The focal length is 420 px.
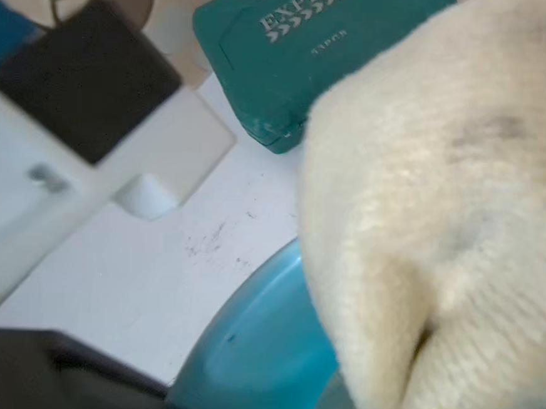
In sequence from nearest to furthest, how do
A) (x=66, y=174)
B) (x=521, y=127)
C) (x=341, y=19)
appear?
(x=521, y=127) → (x=66, y=174) → (x=341, y=19)

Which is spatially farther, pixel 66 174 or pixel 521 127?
pixel 66 174

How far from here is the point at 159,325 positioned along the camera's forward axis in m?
0.433

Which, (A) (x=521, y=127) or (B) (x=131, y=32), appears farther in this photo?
(B) (x=131, y=32)

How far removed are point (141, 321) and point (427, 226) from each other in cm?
41.1

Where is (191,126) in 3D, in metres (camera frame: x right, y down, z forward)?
(-0.020, -0.020, 0.125)

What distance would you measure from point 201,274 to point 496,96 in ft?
1.299

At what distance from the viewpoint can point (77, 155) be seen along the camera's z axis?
0.370 ft

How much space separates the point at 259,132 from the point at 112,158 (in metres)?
0.311

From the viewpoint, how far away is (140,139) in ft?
0.390

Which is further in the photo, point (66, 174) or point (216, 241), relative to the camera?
point (216, 241)

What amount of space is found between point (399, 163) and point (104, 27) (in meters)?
0.082

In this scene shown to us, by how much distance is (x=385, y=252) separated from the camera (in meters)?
0.069

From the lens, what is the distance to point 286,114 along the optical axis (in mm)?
410

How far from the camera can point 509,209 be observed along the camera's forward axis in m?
0.057

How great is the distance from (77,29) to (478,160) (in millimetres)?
96

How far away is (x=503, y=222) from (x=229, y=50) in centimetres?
44.0

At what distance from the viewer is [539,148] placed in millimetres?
54

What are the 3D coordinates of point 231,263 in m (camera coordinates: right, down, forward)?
(-0.032, 0.051, 0.426)

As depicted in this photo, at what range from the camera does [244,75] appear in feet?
1.442

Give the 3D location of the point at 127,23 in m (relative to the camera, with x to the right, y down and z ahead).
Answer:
(-0.033, -0.042, 0.118)

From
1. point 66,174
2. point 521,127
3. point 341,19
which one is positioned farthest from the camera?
point 341,19

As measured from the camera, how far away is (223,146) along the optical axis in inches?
5.07
